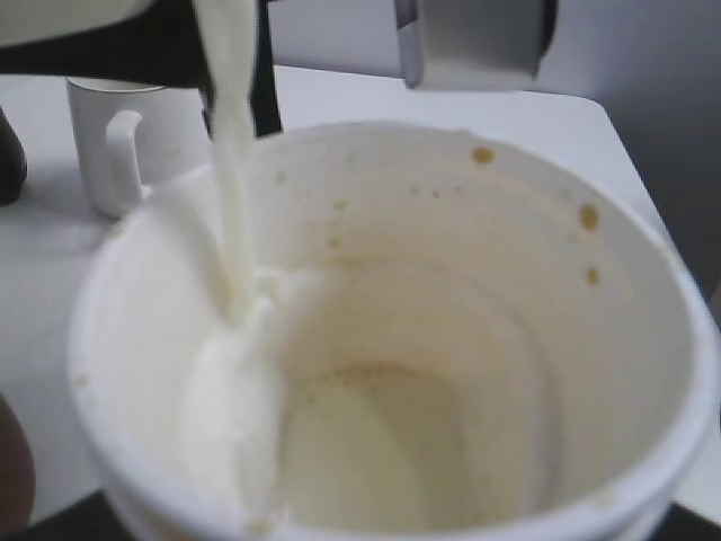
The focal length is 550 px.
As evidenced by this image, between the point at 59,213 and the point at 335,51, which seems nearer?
the point at 59,213

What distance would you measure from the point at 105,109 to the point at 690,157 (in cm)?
62.9

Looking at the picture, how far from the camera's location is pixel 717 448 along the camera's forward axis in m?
0.271

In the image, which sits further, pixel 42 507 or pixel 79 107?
pixel 79 107

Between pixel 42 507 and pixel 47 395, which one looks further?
pixel 47 395

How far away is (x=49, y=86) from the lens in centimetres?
55.2

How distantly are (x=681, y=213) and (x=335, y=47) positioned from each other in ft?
1.553

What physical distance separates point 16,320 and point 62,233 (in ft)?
0.264

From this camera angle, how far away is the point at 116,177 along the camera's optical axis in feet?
1.055

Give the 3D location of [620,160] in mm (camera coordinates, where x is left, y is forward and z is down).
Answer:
(-232, 499, -82)

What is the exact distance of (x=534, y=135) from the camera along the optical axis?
1.725ft

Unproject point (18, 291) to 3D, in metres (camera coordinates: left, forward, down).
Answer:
(0.187, 0.306, 0.022)

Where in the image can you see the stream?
(232, 170)

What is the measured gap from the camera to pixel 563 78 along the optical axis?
63.2cm

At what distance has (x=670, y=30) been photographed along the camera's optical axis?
1.920 feet

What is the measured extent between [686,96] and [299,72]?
1.415ft

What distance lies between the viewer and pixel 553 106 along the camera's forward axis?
0.591 metres

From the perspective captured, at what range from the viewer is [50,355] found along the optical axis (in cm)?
26.8
